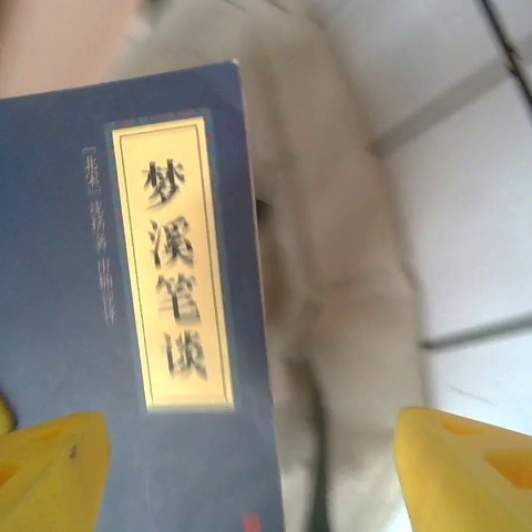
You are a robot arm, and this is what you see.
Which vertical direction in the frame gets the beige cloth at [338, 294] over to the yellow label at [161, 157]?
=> up
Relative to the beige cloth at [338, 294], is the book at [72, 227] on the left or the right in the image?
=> left
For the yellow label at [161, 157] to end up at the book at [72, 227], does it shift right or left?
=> left
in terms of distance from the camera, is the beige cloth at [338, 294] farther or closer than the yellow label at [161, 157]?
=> farther
